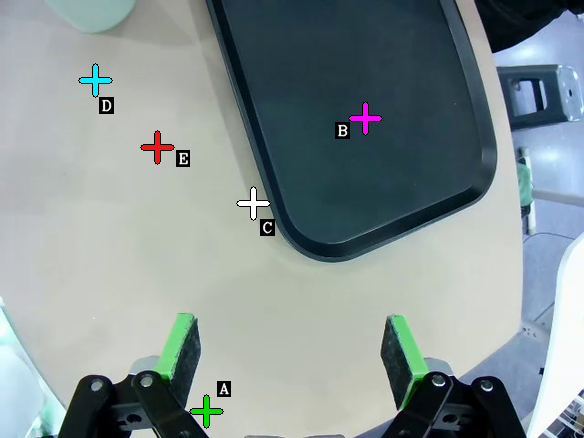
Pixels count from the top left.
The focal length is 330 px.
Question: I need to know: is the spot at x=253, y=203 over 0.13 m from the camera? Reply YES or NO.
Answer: YES

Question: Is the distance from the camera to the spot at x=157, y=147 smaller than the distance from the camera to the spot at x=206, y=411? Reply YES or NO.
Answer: YES

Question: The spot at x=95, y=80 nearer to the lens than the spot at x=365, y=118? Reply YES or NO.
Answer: YES

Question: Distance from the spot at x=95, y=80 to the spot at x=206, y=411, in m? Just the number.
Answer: 0.34

